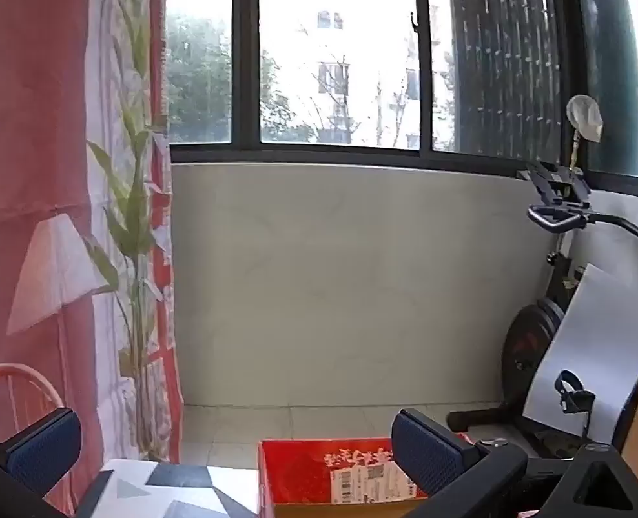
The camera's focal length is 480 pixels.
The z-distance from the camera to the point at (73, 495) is 22.9in.
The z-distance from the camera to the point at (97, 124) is 25.1in.
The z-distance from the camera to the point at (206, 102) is 72.8in.
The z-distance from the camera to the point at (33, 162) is 18.6in.
